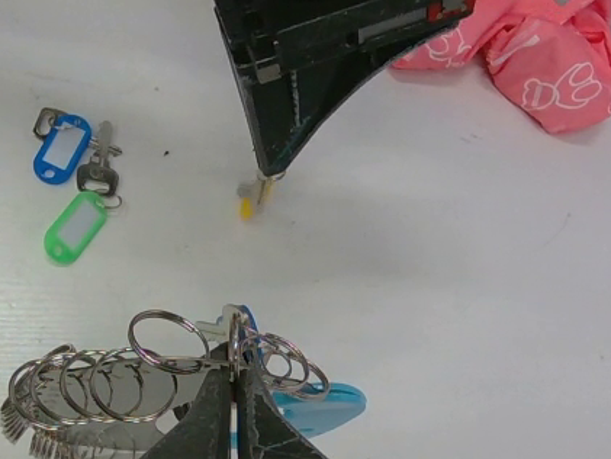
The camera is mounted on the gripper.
If the camera stays put, does the green-tagged key need to go right or left to end up horizontally centred? right
Is the green-tagged key narrow enough to fit between gripper fingers opened all the way to 4 centimetres? yes
Is the width of the blue tag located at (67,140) greater than 4 centimetres? no
Up or down in the image: which way must the green-tagged key move to reach the blue tag? up
